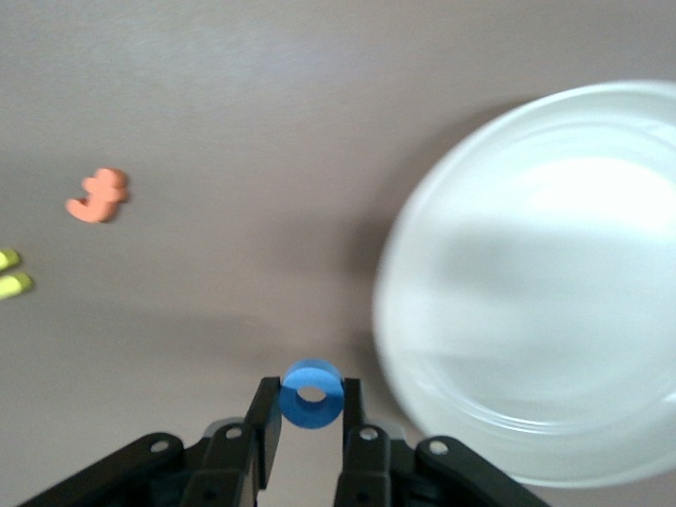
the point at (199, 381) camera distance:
9.1 in
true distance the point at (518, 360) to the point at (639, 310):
2.6 in
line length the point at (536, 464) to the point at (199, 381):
7.5 in
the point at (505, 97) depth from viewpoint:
7.5 in
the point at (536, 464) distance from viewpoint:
8.6 in
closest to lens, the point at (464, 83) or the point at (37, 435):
the point at (464, 83)
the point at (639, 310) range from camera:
8.3 in
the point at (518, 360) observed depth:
8.6 in
